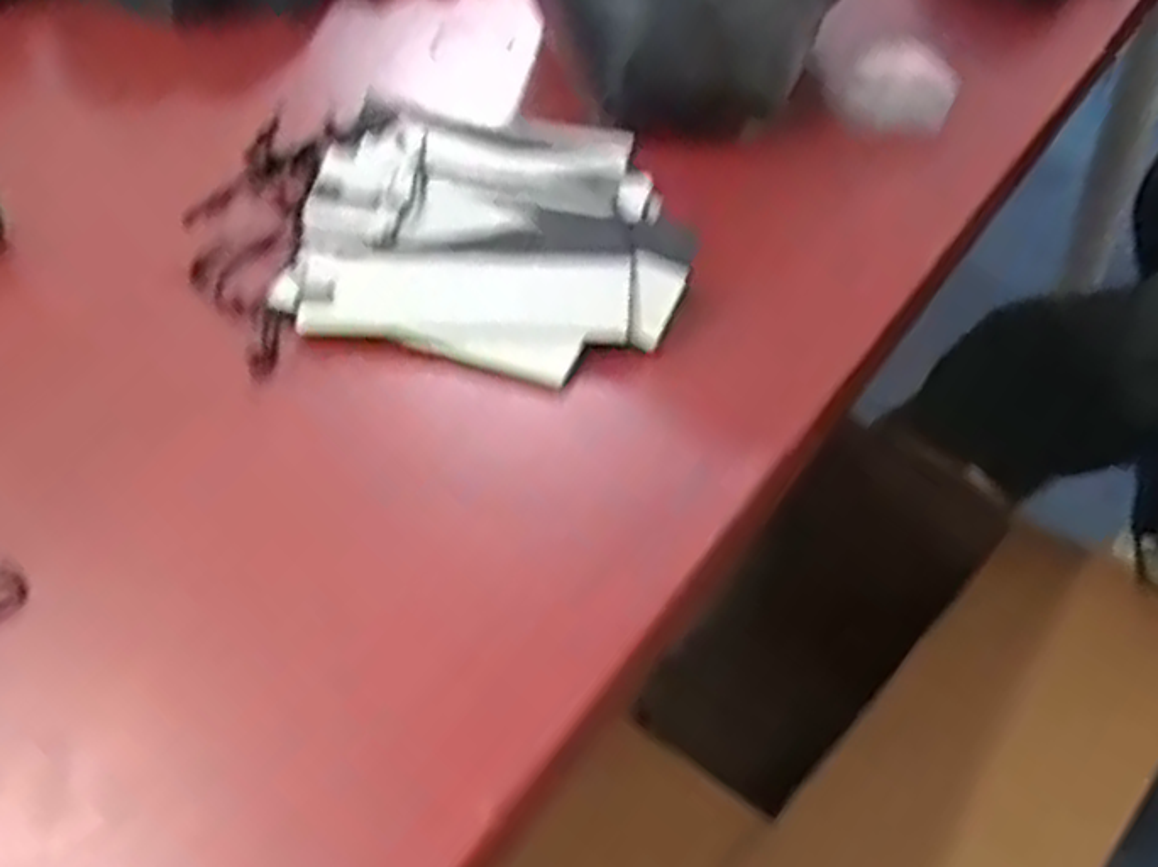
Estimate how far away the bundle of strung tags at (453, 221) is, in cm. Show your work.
Edges: (305, 199), (688, 282)
Physical size ~ 16.5 cm
Apparent size = sqrt((688 - 305)**2 + (282 - 199)**2) = 392 px
Focal length ~ 1220 px
Depth = focal length * physical size / apparent size = 1220 * 16.5 / 392 = 51.4 cm
